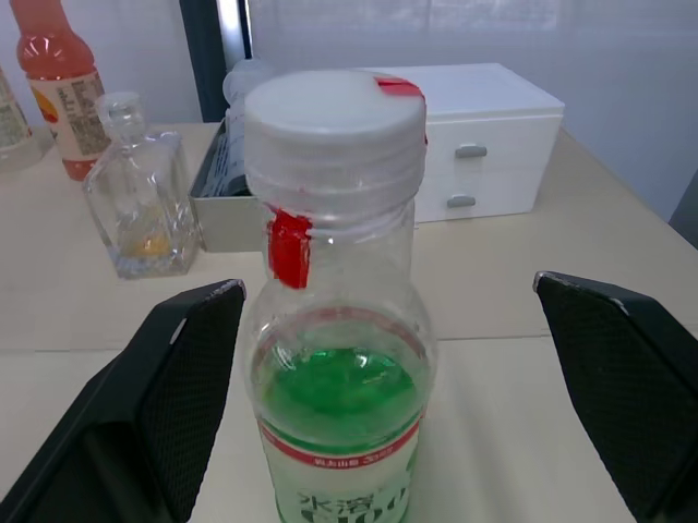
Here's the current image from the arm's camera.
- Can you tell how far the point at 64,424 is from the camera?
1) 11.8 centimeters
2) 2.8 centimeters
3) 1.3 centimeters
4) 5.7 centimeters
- 4
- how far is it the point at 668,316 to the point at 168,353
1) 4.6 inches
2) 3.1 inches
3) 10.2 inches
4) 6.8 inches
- 2
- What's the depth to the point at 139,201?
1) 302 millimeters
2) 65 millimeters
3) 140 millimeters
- 1
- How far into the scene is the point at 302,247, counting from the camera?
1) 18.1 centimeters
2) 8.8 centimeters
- 2
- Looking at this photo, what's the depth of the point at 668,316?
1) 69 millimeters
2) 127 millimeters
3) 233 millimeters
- 1
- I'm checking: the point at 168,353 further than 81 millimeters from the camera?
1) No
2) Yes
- 1
